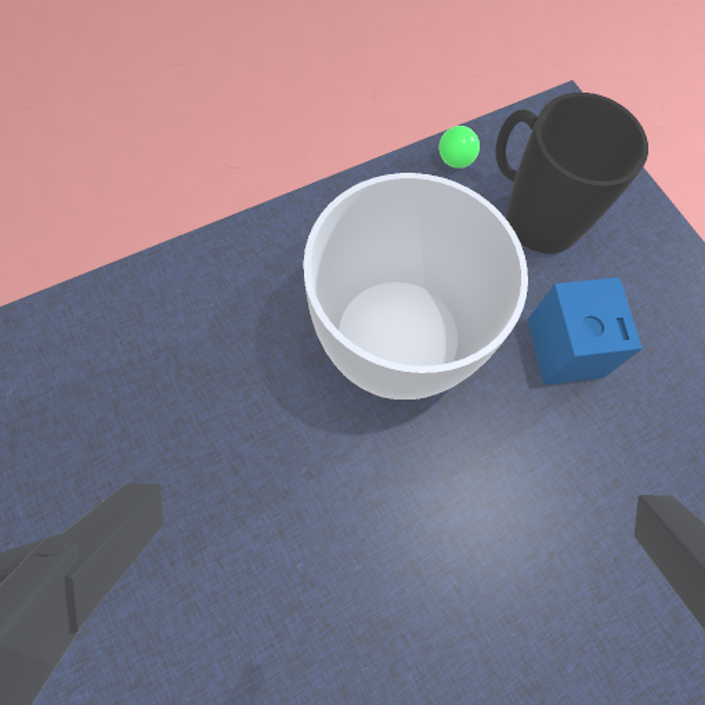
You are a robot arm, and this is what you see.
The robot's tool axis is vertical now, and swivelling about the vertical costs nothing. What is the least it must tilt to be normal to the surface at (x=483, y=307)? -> approx. 79°
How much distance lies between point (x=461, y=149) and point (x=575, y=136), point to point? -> approx. 0.105 metres
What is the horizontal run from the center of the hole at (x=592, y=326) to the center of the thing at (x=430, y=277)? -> approx. 0.148 metres
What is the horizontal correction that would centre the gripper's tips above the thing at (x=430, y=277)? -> approx. 0.191 metres
